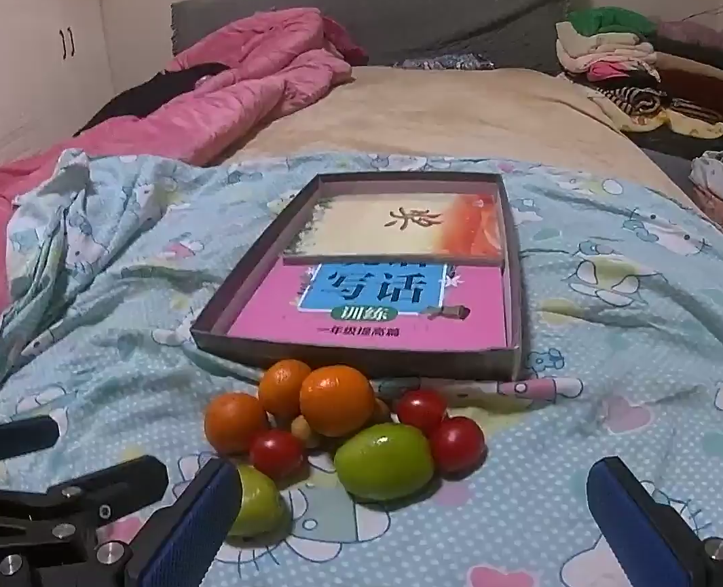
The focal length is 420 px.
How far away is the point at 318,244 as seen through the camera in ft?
1.303

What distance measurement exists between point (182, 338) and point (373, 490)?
7.24 inches

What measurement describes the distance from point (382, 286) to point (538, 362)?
14.2cm

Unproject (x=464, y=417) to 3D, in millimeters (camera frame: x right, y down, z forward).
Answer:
(57, 68, 219)

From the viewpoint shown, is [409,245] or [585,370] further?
[409,245]

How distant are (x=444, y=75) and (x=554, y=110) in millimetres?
656

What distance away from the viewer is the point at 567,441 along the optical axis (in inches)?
8.24

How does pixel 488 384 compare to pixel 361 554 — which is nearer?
pixel 361 554

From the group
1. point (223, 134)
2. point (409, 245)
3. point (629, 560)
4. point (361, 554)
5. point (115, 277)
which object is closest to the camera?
point (629, 560)

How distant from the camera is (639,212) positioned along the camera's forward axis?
1.300 ft

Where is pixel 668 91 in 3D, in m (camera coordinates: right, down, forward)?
(1.132, -0.838, 1.149)

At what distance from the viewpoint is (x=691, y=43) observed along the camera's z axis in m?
1.041

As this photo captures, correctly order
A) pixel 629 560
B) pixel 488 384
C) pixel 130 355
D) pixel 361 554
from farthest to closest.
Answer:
1. pixel 130 355
2. pixel 488 384
3. pixel 361 554
4. pixel 629 560

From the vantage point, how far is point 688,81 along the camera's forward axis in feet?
3.571

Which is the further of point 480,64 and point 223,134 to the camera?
point 480,64

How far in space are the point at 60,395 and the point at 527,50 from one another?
2118 mm

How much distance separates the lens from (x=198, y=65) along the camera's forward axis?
1409 millimetres

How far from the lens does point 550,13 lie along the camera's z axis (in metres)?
1.522

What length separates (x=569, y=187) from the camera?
482mm

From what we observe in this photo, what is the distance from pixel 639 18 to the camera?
3.737ft

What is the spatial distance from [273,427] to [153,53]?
278.1 centimetres

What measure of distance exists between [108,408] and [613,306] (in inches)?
15.32

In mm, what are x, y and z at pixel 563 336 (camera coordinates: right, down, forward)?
(144, 29, 274)
